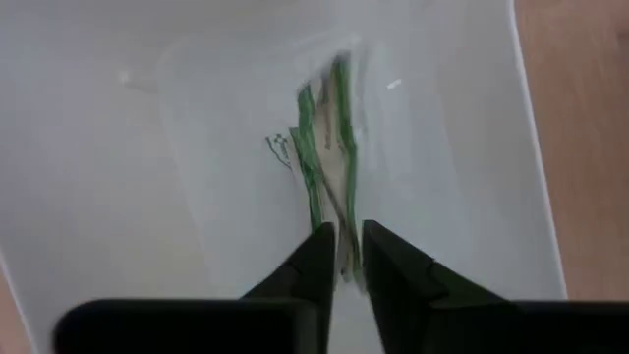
| gripper approach distance the green-edged strip at (330, 162) | 3.8 centimetres |
| sideways alignment to the green-edged strip at (330, 162) | left: 0.4 centimetres |
